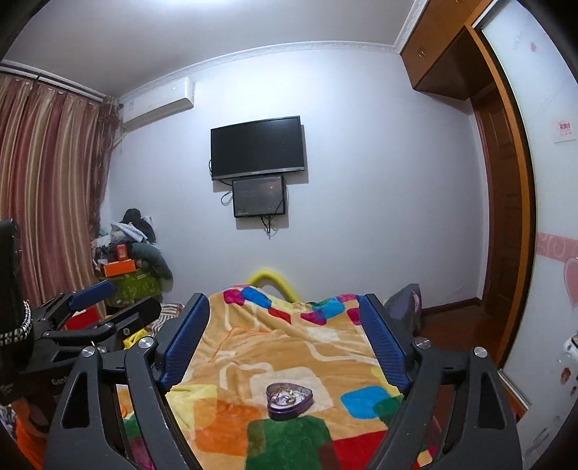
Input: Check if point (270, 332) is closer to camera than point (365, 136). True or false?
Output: True.
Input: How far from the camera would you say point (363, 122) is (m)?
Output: 1.52 m.
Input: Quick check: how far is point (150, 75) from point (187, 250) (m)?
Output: 1.90 m.
